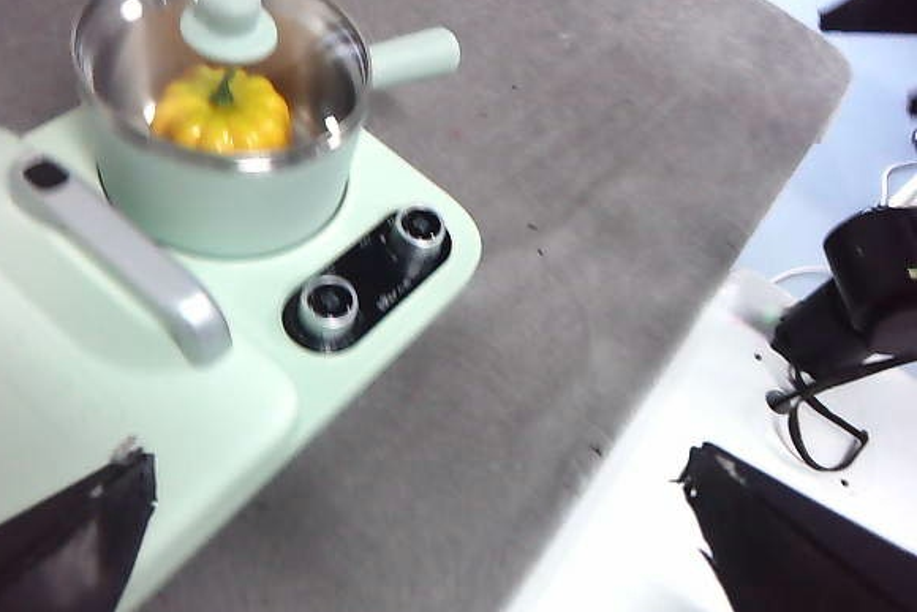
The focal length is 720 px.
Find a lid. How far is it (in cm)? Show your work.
Location: (166, 18)
Edges: (82, 16), (364, 110)
Size in pixels = √((364 - 82)² + (110 - 16)²) = 297 px
Actual size ≈ 15.5 cm
Distance = focal length · actual size / size in pixels = 720 · 15.5 / 297 = 37.6 cm
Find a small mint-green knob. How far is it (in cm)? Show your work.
Location: (230, 27)
Edges: (186, 39), (261, 3)
Size in pixels = √((261 - 186)² + (39 - 3)²) = 83 px
Actual size ≈ 4.3 cm
Distance = focal length · actual size / size in pixels = 720 · 4.3 / 83 = 37.3 cm
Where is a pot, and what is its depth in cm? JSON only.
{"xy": [209, 204], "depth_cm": 38.0}
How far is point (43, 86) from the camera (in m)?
0.532
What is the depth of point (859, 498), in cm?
49.7
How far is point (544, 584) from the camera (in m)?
0.424
